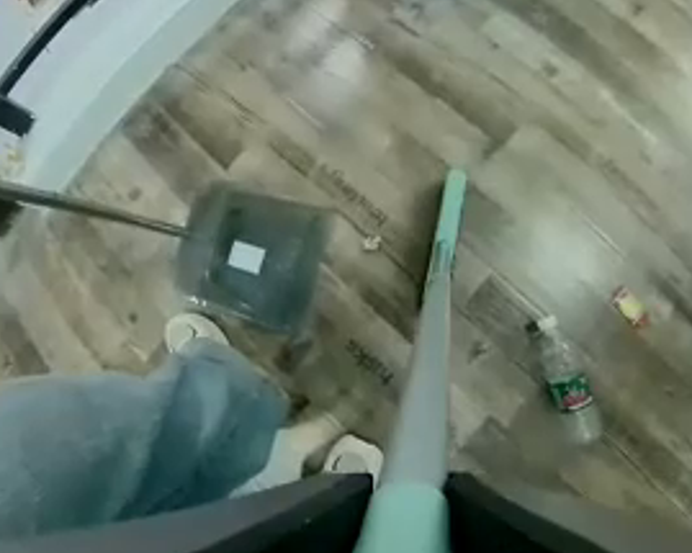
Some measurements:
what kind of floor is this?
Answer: a wood-look plank floor
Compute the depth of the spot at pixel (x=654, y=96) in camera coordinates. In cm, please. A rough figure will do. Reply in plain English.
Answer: Roughly 69 centimeters.
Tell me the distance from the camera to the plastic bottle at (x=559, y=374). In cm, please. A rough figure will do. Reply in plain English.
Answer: Estimated at 62 centimeters.
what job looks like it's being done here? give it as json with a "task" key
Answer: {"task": "sweeping up litter with a broom and dustpan"}
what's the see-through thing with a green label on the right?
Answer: a plastic bottle
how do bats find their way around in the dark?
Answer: many bats use echolocation, making high-pitched calls and listening for the echoes.
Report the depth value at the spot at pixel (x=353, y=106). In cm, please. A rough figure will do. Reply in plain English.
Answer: Estimated at 81 centimeters.
